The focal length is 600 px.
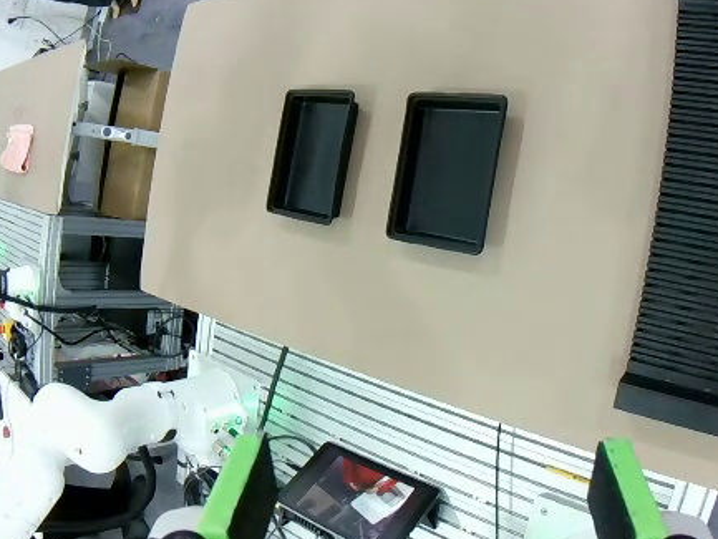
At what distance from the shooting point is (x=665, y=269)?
0.55 m

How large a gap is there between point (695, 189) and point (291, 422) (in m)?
0.83

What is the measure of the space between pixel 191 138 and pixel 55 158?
1061mm

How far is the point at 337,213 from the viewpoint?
0.83 metres

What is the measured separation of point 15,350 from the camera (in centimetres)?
195.4

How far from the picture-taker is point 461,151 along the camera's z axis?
722mm

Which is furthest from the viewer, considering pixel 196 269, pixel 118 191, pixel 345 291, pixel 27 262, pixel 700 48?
pixel 118 191

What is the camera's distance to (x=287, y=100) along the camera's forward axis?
0.88 metres

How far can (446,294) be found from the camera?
2.411 feet

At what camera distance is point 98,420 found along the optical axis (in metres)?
0.89

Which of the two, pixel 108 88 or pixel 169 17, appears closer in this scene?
pixel 108 88

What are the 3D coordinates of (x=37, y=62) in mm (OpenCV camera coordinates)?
(-1302, -824, 2041)

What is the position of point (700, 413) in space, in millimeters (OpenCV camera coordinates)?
(327, 139, 494)

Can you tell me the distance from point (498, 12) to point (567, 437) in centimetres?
52.8

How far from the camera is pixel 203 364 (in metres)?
1.23

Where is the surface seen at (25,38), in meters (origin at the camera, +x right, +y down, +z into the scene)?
(-2.027, -1.373, 2.994)

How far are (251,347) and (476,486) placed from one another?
0.52 meters

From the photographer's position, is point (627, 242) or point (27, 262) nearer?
point (627, 242)

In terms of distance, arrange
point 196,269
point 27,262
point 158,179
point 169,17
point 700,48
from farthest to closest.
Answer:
1. point 169,17
2. point 27,262
3. point 158,179
4. point 196,269
5. point 700,48

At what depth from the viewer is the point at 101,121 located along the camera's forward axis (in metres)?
2.36

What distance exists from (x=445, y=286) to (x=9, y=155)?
2.18 meters

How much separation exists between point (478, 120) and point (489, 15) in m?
0.14

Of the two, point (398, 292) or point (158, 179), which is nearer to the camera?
point (398, 292)
